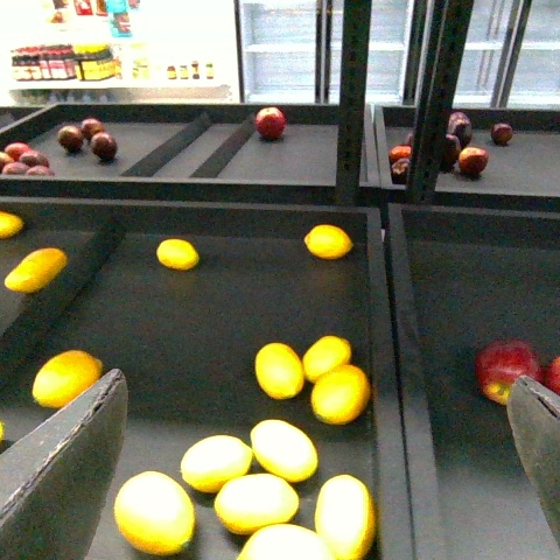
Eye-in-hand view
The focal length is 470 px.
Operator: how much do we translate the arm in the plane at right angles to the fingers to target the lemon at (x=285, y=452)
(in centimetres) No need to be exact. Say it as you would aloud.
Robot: left by zero centimetres / down by thirty-three centimetres
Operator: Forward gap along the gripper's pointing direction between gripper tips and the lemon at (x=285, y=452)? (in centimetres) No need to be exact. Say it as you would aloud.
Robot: twenty-six centimetres
